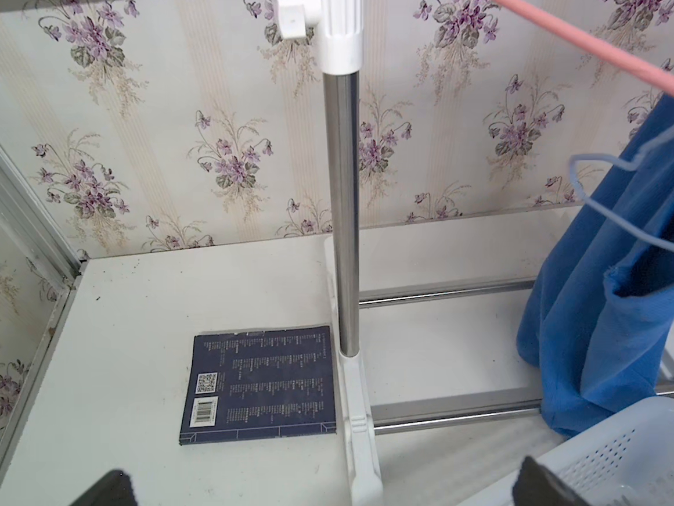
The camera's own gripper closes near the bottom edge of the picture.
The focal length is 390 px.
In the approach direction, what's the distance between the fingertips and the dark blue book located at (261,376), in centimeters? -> ~32 cm.
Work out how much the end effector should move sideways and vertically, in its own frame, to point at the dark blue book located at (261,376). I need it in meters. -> Left 0.08 m, down 0.25 m.
